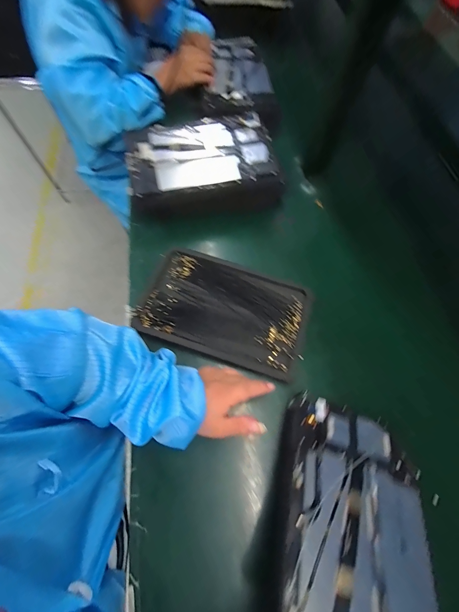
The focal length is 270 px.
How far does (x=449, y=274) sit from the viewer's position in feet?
1.964

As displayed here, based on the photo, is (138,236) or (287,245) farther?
(287,245)

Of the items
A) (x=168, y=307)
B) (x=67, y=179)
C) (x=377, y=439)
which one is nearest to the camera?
(x=377, y=439)

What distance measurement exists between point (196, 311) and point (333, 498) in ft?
0.925

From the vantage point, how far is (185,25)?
27.09 inches

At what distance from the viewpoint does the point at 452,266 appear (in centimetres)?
59.7

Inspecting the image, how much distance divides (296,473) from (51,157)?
1734 mm

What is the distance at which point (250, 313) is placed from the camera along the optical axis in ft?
1.345

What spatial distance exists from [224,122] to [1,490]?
0.560m

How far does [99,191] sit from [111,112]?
0.945ft

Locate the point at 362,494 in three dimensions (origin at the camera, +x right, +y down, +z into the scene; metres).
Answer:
(0.141, 0.199, 0.281)

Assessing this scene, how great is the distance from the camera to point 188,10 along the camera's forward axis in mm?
671

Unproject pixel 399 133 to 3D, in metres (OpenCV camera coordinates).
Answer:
(0.358, -0.364, 0.561)

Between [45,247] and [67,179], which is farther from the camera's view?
[45,247]

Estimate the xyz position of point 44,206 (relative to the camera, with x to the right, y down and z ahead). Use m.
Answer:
(-0.989, -0.529, 1.420)

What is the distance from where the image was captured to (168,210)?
43.8cm

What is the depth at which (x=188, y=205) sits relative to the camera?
440 mm

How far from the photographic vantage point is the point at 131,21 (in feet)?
1.819

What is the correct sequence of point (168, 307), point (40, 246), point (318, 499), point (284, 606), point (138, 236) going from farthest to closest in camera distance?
point (40, 246), point (138, 236), point (168, 307), point (318, 499), point (284, 606)

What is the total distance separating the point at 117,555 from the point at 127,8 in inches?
35.09

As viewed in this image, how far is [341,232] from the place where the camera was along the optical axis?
2.198 ft

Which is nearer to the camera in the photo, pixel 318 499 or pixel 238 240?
pixel 318 499

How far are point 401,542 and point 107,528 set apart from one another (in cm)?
29.5
